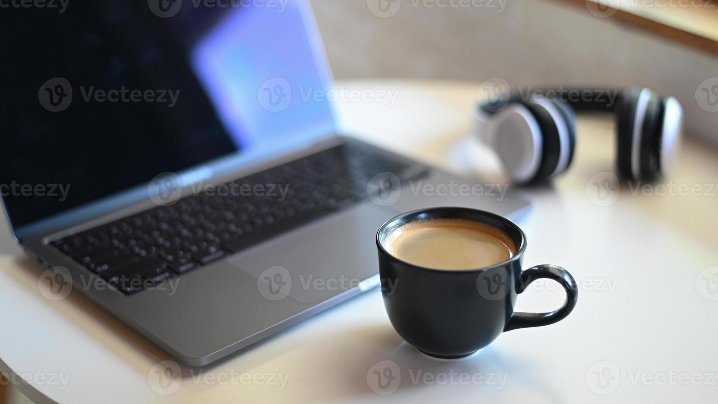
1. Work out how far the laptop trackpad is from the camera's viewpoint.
approximately 65.4 cm
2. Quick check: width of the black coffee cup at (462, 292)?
approximately 8.3 cm
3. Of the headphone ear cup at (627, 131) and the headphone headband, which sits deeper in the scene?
the headphone headband
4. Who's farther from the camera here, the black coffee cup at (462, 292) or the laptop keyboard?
the laptop keyboard
